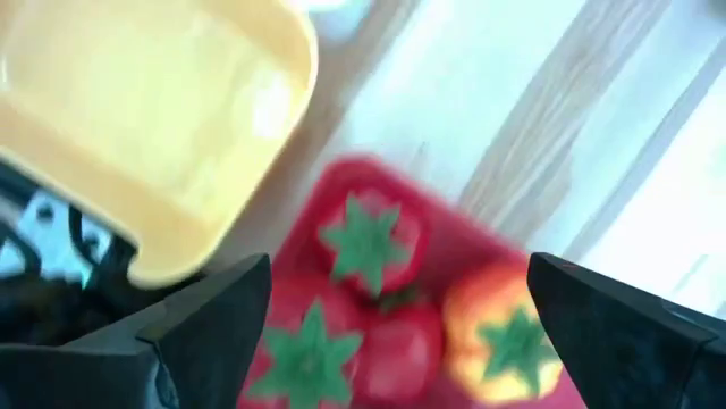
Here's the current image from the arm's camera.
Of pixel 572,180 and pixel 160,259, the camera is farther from pixel 572,180.
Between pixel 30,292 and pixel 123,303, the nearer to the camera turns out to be pixel 30,292.
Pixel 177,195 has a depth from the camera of 23.5 centimetres.
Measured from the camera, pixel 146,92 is 23.0 centimetres away.
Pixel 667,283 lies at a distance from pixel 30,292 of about 36.5 centimetres.
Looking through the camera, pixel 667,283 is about 26.3 centimetres away.
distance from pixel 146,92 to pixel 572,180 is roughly 28.6 centimetres
